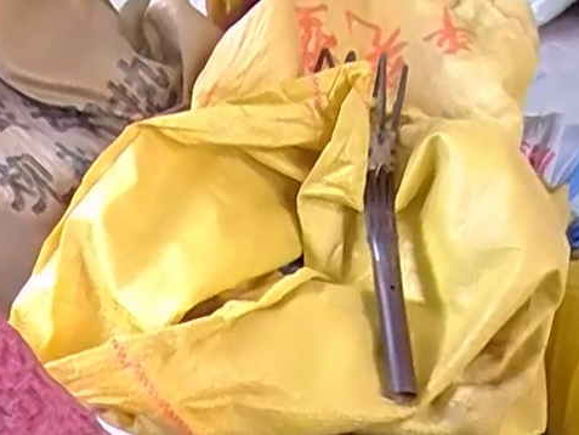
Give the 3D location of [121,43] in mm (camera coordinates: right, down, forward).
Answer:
(-151, -157, 625)

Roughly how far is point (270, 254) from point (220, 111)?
103mm

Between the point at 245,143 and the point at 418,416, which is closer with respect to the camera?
the point at 418,416

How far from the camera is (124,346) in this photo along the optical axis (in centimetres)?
35.8

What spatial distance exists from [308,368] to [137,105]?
11.99 inches

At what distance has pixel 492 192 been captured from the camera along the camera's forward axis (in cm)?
43.7

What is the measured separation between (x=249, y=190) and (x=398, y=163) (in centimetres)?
11.0

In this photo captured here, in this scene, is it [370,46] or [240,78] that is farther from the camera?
[370,46]

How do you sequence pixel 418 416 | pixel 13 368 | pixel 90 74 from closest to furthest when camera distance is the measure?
pixel 13 368
pixel 418 416
pixel 90 74

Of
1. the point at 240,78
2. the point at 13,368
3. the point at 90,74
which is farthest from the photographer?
the point at 90,74

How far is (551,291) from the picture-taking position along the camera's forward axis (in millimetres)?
422

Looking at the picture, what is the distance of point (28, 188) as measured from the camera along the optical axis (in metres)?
0.509

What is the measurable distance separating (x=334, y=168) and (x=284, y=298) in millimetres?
109

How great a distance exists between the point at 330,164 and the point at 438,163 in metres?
0.074

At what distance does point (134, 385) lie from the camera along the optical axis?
0.357 metres

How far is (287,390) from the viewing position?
38.2cm

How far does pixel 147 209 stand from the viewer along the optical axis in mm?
451

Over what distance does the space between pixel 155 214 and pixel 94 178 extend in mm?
47

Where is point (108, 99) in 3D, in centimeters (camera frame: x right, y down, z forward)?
(-14.8, -9.7, 56.8)

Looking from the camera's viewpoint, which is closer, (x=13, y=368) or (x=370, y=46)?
(x=13, y=368)

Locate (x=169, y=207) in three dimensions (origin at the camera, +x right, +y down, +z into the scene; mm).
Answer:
(-78, -7, 453)

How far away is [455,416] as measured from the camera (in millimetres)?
401

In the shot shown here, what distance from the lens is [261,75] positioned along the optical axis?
0.511 metres
